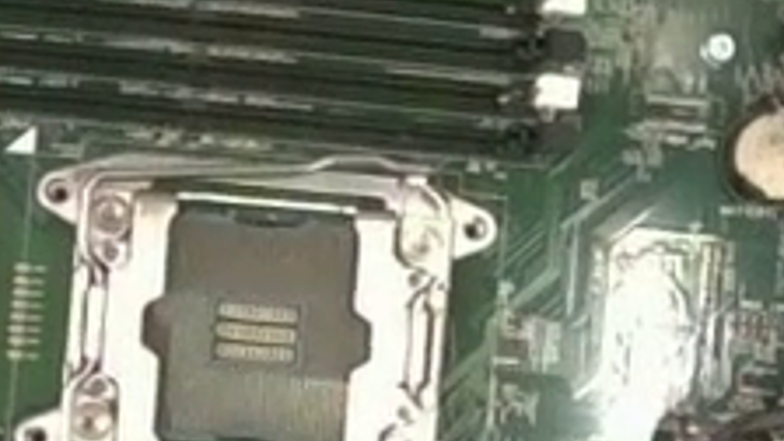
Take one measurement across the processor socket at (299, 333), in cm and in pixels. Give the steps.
Actual size ≈ 8.4 cm
Endpoints: (70, 314), (444, 345)
Apparent size = √((444 − 70)² + (345 − 314)²) = 375 px
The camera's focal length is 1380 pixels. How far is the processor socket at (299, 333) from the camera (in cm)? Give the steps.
Distance from the camera = focal length × actual size / apparent size = 1380 × 8.4 / 375 = 30.9 cm
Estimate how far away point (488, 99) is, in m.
0.310
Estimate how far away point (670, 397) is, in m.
0.313
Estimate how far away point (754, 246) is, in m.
0.314
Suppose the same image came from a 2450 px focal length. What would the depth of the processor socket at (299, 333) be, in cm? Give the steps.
Distance from the camera = focal length × actual size / apparent size = 2450 × 8.4 / 375 = 54.9 cm
